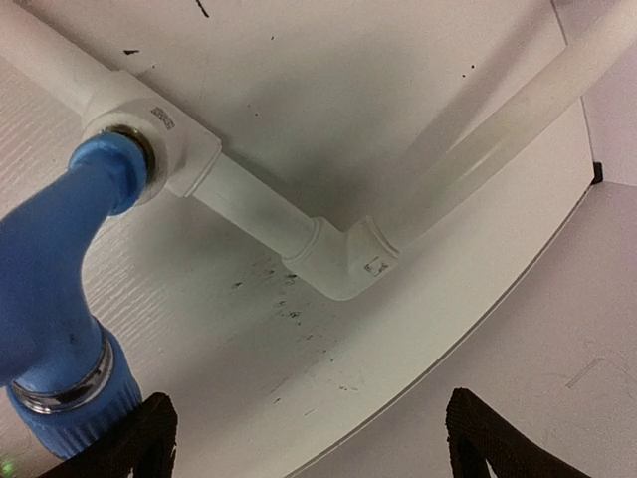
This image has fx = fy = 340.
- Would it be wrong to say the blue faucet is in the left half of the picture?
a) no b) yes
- a
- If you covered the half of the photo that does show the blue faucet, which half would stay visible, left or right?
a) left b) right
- b
